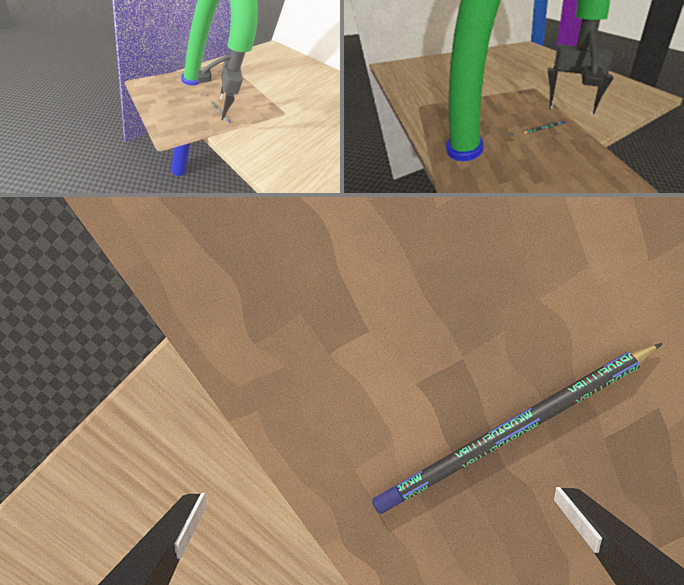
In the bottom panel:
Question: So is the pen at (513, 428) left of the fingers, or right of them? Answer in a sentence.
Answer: Horizontally, the pen at (513, 428) is offset from the gripper to the right.

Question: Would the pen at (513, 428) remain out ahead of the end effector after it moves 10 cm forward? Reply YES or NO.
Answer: NO

